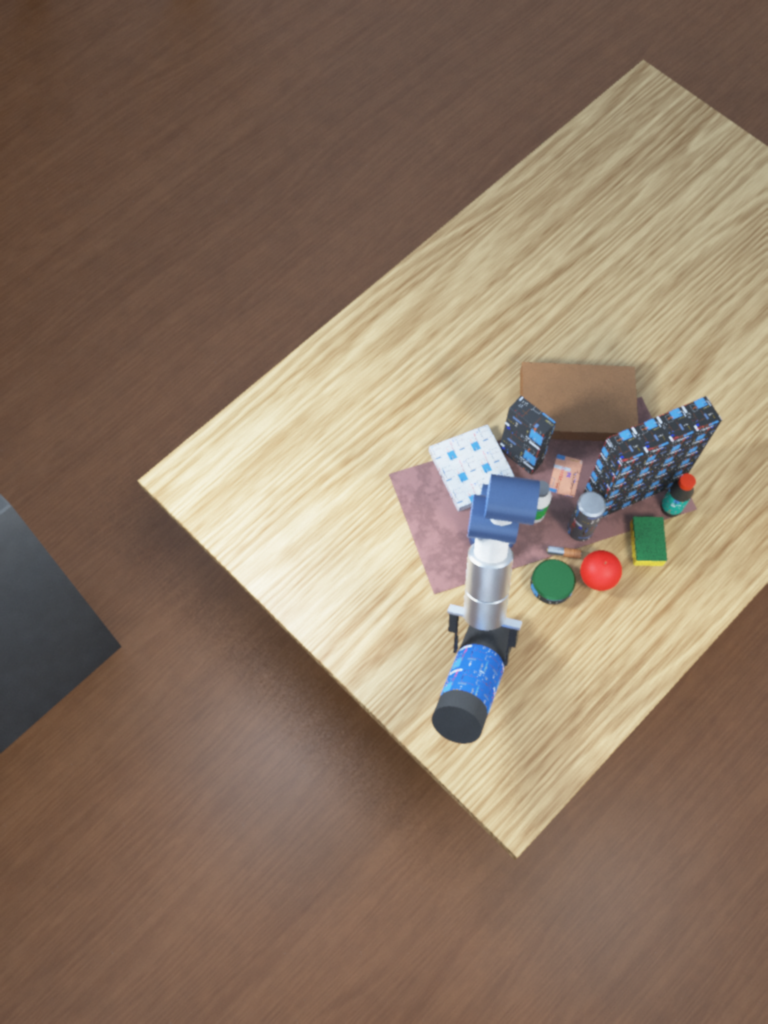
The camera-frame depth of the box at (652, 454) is 6 ft.
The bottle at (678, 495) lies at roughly 7 ft from the camera.
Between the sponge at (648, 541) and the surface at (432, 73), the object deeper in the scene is the surface at (432, 73).
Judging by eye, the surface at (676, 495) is 7 ft from the camera.
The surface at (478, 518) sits 6 ft from the camera.
